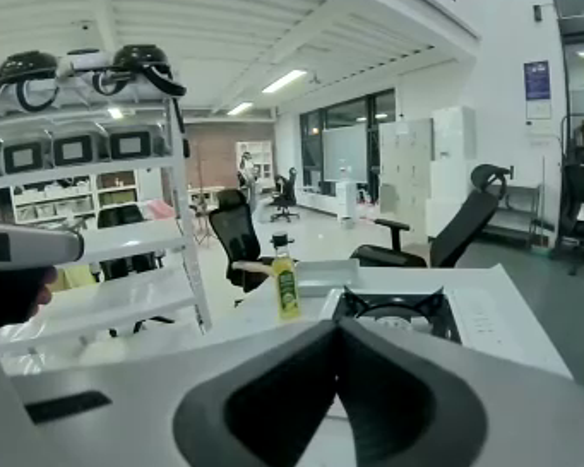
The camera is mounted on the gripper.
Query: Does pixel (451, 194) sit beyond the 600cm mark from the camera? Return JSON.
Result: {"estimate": false}
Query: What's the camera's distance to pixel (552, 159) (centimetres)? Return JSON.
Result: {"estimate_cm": 183.4}
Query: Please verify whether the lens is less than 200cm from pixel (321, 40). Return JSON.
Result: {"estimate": false}
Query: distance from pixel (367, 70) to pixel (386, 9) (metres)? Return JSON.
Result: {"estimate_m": 2.417}
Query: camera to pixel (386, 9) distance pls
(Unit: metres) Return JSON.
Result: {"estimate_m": 1.573}
